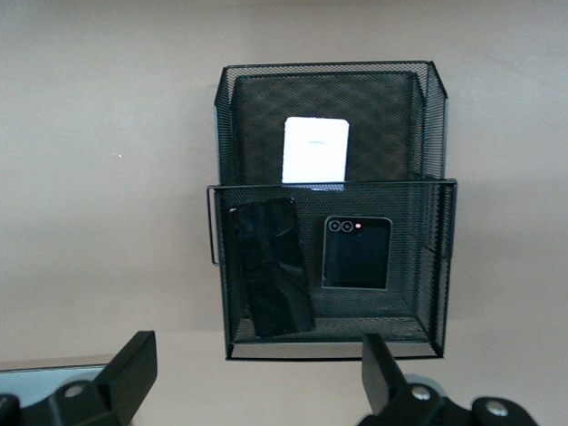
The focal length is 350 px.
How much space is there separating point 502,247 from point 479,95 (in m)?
0.222

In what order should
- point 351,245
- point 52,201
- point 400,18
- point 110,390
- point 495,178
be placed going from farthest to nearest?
point 52,201
point 495,178
point 400,18
point 351,245
point 110,390

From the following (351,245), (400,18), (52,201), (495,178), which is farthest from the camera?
(52,201)

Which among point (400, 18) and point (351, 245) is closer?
point (351, 245)

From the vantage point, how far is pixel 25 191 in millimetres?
525

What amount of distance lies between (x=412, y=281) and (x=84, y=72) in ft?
1.778

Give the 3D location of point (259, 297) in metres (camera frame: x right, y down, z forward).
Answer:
(-0.027, 0.096, 0.395)

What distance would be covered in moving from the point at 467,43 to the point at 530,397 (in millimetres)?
550

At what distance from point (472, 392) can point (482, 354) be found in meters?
0.067

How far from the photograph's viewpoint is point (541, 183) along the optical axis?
0.491 metres

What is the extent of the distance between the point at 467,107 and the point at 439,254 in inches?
8.90

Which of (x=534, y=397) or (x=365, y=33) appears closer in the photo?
(x=365, y=33)

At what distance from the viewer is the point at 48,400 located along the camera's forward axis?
0.103 m

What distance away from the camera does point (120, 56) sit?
0.483m

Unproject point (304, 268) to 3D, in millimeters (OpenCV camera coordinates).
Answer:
(23, 62, 388)

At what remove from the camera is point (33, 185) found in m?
0.522

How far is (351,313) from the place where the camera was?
498 millimetres

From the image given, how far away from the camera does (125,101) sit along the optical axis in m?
0.494

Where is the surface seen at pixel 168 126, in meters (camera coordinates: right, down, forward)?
(-0.163, -0.123, 0.499)

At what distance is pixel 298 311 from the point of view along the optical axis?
39.9cm

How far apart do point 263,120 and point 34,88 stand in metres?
0.327

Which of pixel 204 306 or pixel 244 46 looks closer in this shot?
pixel 244 46

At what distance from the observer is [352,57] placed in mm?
471
